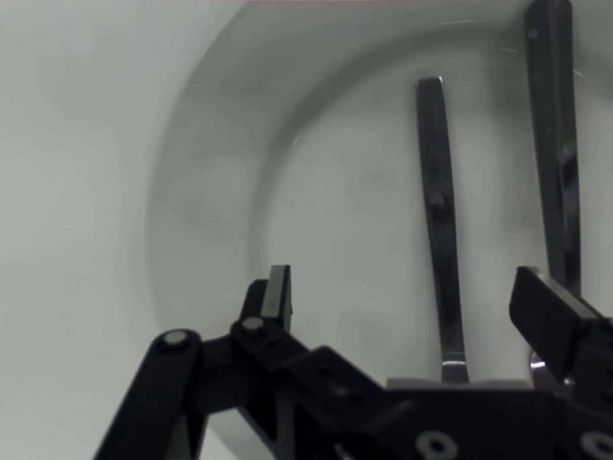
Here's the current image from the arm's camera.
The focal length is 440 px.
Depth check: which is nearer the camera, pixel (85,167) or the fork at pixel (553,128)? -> the fork at pixel (553,128)
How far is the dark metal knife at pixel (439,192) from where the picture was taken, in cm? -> about 17.8 centimeters
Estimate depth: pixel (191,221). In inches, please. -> about 7.3 inches
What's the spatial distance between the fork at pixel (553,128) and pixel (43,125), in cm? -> about 22.0 centimeters
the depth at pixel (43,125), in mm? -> about 207 millimeters
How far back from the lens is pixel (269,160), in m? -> about 0.186 meters
